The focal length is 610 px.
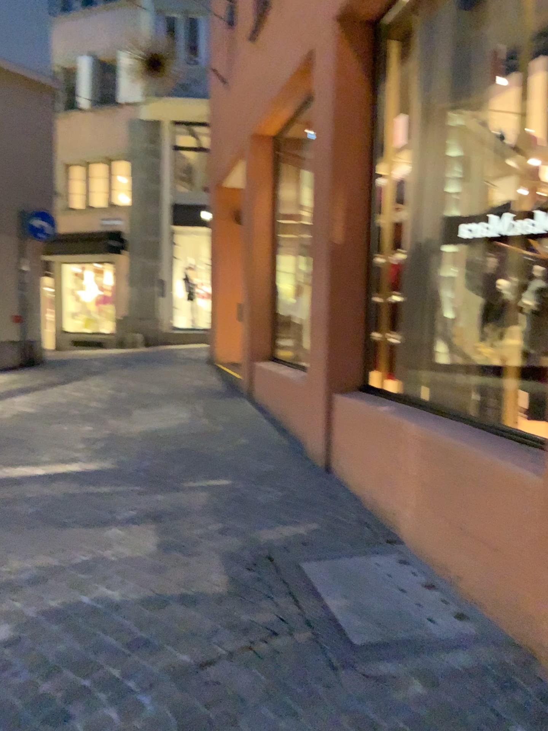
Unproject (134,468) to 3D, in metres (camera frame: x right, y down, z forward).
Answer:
(-1.03, 0.82, 4.53)

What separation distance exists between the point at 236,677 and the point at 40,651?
0.78 meters

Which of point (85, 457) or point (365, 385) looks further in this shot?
point (85, 457)

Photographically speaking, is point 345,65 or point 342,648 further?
point 345,65

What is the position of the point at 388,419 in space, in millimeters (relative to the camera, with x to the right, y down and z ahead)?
(653, 352, 3455)

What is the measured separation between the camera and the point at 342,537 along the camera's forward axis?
3.27 m

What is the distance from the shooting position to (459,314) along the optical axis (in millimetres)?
3697

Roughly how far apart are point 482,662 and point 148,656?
1.19 meters

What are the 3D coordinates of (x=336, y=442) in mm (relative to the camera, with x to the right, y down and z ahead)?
(443, 590, 4230)

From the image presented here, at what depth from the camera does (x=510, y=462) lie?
2361 mm

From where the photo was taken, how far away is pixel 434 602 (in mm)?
2580

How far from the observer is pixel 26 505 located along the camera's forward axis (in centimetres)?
386

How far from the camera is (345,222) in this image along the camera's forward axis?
4375mm

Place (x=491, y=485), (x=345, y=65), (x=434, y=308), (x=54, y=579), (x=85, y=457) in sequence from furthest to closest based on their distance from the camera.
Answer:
(x=85, y=457)
(x=345, y=65)
(x=434, y=308)
(x=54, y=579)
(x=491, y=485)

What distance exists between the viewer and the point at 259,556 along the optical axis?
9.96ft

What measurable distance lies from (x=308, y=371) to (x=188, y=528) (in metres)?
1.72

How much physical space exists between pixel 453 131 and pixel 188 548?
9.18 feet

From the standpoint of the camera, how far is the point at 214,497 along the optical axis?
3912mm

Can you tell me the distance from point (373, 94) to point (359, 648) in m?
3.54

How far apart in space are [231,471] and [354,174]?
2.30m

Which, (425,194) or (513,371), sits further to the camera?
(425,194)

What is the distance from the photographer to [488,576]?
8.03 ft

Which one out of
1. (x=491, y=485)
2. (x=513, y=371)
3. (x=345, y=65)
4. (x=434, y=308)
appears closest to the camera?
(x=491, y=485)
